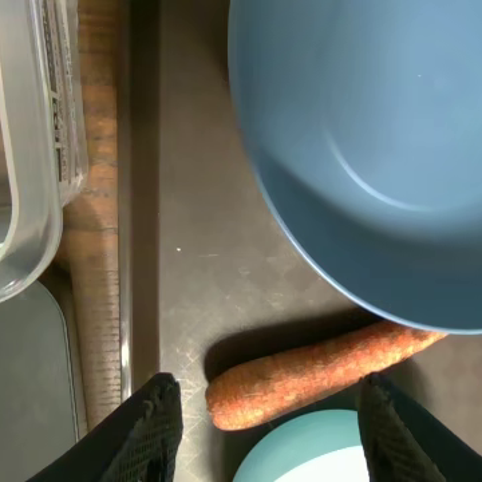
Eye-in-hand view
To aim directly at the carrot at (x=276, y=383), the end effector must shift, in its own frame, down.
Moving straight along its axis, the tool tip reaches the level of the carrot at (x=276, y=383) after 7 cm.
